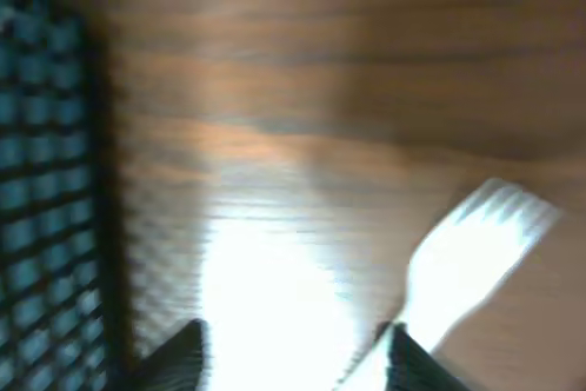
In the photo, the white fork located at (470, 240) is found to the right of the gripper.
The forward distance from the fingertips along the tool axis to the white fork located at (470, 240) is 2 in.
